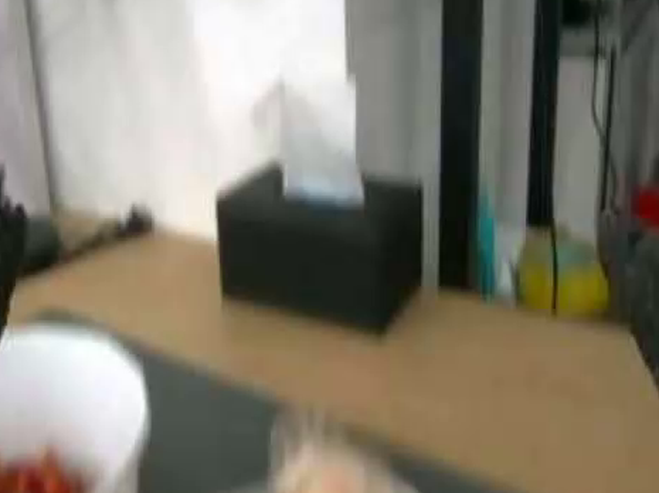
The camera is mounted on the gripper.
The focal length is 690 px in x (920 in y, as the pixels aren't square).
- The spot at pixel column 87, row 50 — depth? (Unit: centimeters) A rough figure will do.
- 98 cm
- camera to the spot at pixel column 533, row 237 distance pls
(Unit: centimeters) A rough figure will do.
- 116 cm
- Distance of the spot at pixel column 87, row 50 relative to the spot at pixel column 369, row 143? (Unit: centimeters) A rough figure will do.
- 43 cm
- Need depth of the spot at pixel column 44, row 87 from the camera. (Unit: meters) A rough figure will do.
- 1.05 m
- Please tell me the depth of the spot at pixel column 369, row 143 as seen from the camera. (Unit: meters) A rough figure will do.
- 0.88 m
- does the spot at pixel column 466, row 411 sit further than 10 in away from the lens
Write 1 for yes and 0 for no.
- 1
